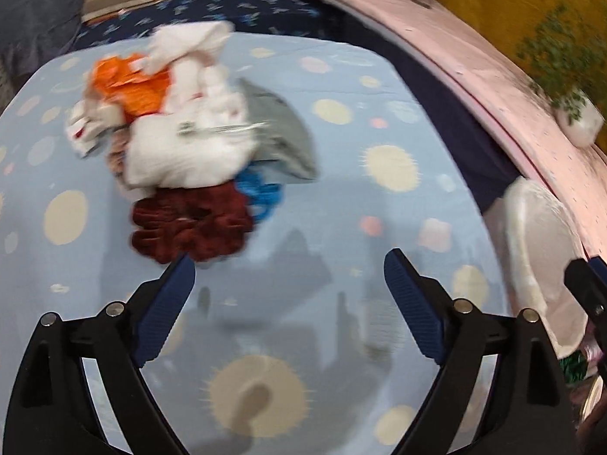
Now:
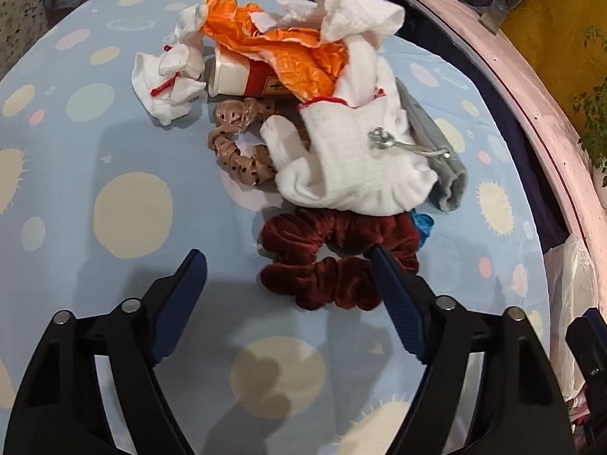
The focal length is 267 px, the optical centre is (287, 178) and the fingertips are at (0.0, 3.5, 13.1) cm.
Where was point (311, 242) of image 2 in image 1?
[158, 213]
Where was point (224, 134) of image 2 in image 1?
[115, 154]
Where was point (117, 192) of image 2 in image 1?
[56, 205]
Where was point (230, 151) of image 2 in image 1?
[115, 164]
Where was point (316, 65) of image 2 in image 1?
[153, 91]
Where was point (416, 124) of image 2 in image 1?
[258, 110]
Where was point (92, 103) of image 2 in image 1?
[43, 151]
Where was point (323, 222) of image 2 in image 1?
[171, 199]
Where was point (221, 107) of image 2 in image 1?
[115, 136]
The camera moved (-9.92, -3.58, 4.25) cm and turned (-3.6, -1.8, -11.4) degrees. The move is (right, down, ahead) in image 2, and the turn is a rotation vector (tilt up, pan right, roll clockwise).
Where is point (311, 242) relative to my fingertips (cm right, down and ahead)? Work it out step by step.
Match in image 1: (158, 213)
Lens distortion: too large to triangulate
Depth ≈ 13.1 cm
Right of the camera = (x - centre x) * depth / focal length = (311 - 287) * 13.1 / 267 = 1.2 cm
Down from the camera = (y - centre y) * depth / focal length = (242 - 178) * 13.1 / 267 = 3.1 cm
From the fingertips = (right, down, depth) - fingertips = (1.2, 3.1, 13.1) - (0.0, 3.5, 13.1) = (1.2, -0.4, 0.0) cm
Between the fingers? yes
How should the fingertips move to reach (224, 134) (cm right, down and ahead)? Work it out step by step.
Match in image 1: (115, 154)
Lens distortion: too large to triangulate
Depth ≈ 16.3 cm
Right of the camera ≈ -4.0 cm
Down from the camera ≈ -2.7 cm
From the fingertips = (right, down, depth) - fingertips = (-4.0, -2.7, 16.3) - (0.0, 3.5, 13.1) = (-4.0, -6.2, 3.2) cm
Between the fingers? no
